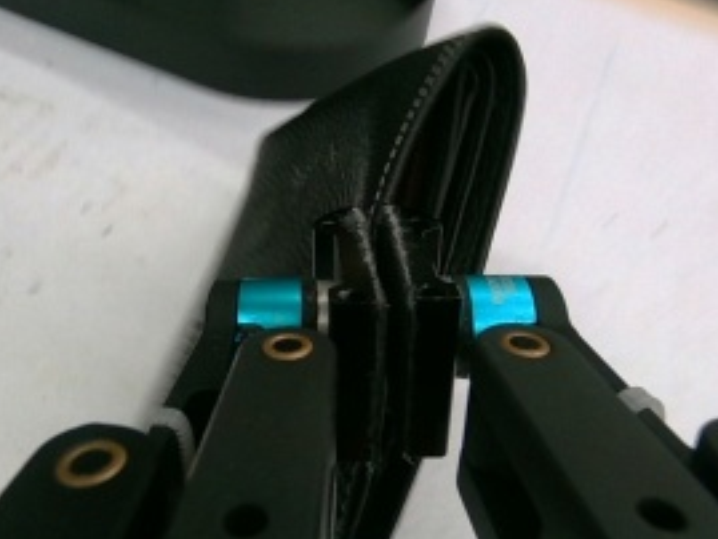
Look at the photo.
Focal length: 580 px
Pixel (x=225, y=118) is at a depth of 0.249 m.
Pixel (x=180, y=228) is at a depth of 0.212 m.
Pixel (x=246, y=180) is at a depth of 0.229 m.
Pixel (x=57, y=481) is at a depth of 0.055 m.
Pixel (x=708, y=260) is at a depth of 0.233 m.
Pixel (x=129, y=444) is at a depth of 0.061 m.
